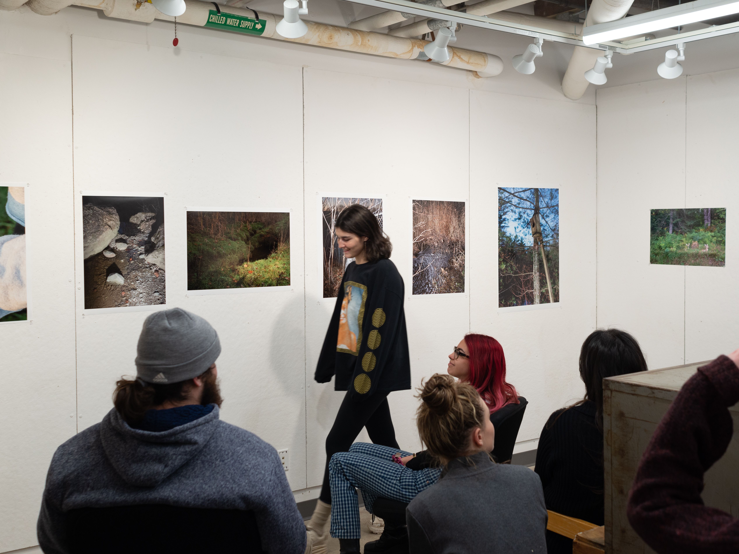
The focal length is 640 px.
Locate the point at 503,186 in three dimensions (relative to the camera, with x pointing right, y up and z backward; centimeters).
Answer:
(102, 69, -489)

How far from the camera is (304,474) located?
161 inches

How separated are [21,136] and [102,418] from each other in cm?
150

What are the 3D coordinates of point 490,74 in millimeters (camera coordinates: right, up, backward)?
(874, 1467, -4651)

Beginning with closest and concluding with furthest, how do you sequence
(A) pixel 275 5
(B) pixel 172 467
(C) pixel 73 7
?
(B) pixel 172 467 < (C) pixel 73 7 < (A) pixel 275 5

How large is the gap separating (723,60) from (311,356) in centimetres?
362

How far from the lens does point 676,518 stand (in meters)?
0.89

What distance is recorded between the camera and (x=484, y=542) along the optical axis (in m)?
1.77

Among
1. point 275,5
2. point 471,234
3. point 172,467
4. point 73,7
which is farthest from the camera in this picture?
point 471,234

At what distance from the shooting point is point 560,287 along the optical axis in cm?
527

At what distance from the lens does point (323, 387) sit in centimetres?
414

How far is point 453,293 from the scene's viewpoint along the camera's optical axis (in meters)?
4.65

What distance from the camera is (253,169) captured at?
381 cm

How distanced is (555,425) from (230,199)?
7.37 feet

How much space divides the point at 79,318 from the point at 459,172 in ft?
8.91

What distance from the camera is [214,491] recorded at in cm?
139

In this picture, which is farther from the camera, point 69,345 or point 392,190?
point 392,190

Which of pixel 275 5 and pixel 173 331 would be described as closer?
pixel 173 331

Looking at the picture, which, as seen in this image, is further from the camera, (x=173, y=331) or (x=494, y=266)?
(x=494, y=266)

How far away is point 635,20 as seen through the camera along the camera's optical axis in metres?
3.47

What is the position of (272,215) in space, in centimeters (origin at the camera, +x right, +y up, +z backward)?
(-59, 38, -390)

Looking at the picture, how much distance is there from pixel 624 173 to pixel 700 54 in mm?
1015

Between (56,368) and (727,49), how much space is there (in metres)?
4.85
